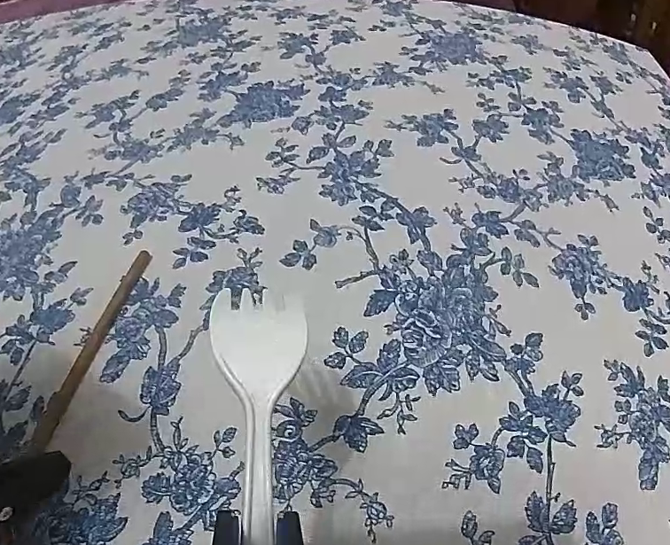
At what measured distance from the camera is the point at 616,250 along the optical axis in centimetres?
27.6

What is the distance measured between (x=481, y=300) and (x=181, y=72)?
0.309m

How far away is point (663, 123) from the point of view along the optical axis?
1.285 ft

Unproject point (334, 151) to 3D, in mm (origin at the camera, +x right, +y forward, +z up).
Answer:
(1, 327, 74)

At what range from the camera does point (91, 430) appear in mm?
196

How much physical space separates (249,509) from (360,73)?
35.7 cm

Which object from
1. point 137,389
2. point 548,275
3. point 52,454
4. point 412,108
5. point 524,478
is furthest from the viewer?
point 412,108

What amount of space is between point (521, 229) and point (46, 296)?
24.7 cm

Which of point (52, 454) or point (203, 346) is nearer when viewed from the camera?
point (52, 454)

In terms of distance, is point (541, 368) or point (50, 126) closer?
point (541, 368)

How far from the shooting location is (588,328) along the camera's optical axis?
237 mm

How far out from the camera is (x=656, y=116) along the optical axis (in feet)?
1.309

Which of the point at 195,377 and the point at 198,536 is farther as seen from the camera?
the point at 195,377

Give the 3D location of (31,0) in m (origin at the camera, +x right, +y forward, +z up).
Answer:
(-0.697, 1.088, 0.726)

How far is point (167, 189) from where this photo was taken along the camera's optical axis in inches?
11.76

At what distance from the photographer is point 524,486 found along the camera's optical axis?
18.4 cm

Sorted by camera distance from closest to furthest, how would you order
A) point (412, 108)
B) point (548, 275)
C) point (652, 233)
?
point (548, 275) < point (652, 233) < point (412, 108)

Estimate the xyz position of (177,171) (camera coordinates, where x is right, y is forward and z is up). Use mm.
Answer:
(-91, 315, 63)

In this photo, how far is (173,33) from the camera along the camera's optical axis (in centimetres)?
48.4

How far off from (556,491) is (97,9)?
67.8cm

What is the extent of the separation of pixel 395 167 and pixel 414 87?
0.364 feet

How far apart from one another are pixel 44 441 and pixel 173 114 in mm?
250

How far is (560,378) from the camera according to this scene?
218 mm
